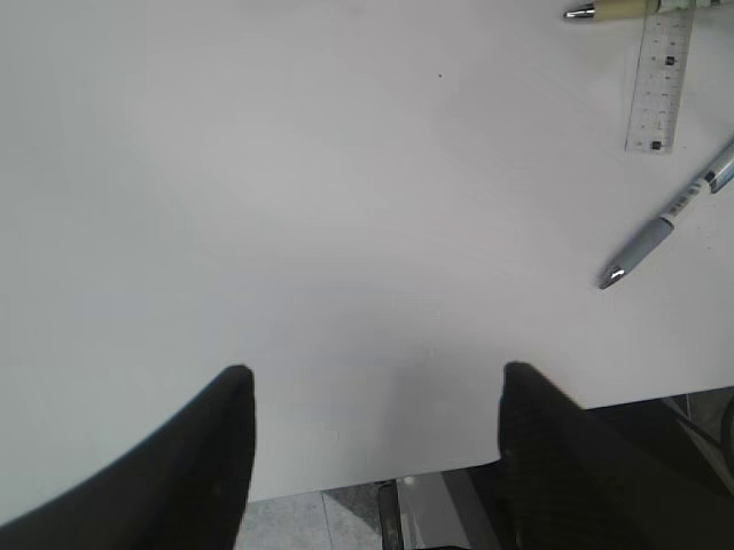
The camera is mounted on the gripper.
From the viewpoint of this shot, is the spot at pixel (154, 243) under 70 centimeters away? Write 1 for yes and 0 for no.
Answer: 1
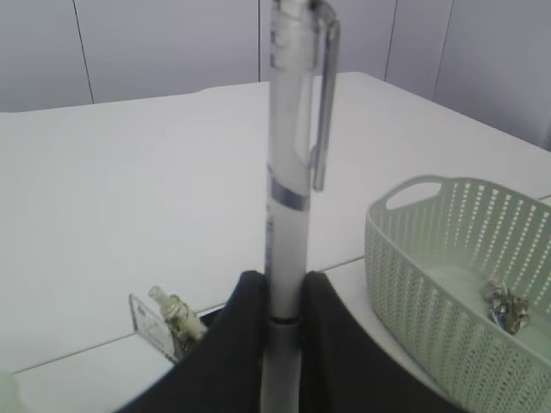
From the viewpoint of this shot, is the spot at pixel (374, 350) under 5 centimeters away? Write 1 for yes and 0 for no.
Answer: 0
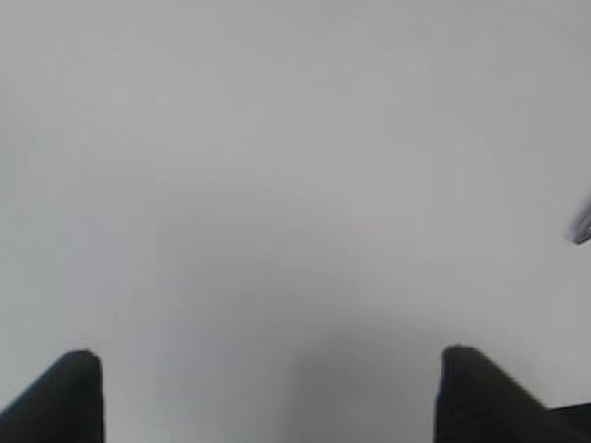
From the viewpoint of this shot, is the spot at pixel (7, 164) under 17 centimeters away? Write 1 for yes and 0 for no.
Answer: 0
